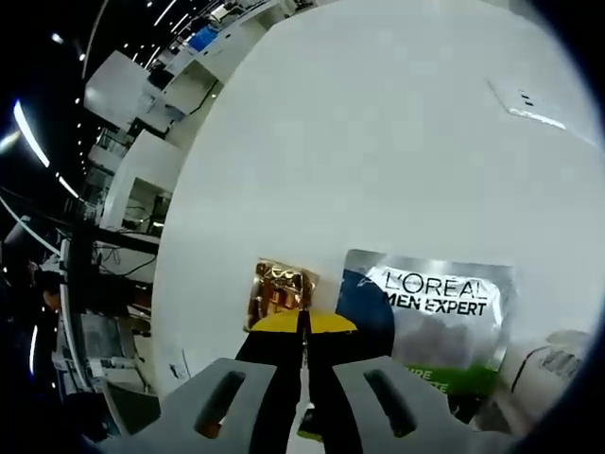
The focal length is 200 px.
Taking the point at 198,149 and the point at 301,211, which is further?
the point at 198,149

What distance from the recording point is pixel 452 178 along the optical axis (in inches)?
4.48

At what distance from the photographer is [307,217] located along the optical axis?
0.162 meters

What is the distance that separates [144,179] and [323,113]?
67.24 inches

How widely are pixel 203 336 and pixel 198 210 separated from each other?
0.508 ft

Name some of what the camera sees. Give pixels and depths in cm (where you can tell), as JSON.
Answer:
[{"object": "gold sachet", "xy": [281, 288], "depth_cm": 13.3}, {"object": "white bottle", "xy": [548, 374]}]

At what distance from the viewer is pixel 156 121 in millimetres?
2830

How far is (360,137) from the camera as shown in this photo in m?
0.160

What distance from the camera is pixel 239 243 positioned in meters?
0.186

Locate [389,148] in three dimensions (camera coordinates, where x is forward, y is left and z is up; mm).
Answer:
(145, -69, 61)

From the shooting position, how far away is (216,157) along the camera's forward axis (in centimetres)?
24.9

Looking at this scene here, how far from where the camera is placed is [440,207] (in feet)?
0.376

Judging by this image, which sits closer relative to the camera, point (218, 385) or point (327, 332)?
point (218, 385)

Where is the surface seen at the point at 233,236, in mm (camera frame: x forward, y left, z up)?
(191, 70, -13)

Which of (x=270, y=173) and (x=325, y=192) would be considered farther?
(x=270, y=173)

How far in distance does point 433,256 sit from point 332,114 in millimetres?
162

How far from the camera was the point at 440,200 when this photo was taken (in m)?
0.115

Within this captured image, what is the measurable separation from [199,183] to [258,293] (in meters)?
0.192
